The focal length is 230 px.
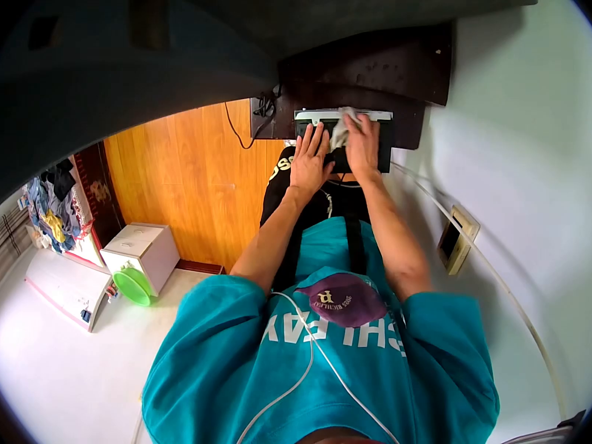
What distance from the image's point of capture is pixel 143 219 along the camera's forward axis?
5.045 feet

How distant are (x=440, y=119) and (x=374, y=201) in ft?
1.036

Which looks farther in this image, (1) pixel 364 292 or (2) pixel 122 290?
(2) pixel 122 290

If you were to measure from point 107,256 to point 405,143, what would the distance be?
1.820m

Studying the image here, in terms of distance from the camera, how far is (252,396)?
174 millimetres

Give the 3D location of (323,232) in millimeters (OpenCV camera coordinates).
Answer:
(58, 22, 471)

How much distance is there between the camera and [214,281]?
0.337 m

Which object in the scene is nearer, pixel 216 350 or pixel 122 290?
pixel 216 350

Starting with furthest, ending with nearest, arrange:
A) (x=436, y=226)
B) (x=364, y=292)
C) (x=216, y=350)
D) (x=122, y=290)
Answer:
(x=122, y=290) > (x=436, y=226) > (x=364, y=292) > (x=216, y=350)

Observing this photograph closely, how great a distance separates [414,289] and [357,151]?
30.9 centimetres

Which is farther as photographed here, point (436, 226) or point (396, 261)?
point (436, 226)

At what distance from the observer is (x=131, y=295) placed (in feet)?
4.354

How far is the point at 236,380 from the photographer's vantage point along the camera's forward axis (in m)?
0.200

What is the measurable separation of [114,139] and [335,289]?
1.770 metres

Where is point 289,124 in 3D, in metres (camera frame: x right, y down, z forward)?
(-0.018, -0.259, 0.564)

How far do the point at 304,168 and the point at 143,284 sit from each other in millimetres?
1338

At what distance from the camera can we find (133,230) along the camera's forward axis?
1407 mm

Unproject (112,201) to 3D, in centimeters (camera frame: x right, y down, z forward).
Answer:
(-144.0, -15.3, 134.6)

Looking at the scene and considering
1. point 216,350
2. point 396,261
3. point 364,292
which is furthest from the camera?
point 396,261

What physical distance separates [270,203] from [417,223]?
1.410 ft

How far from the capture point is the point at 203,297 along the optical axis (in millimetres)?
306

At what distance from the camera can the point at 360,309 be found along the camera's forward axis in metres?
0.269

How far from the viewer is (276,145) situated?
1.235 metres
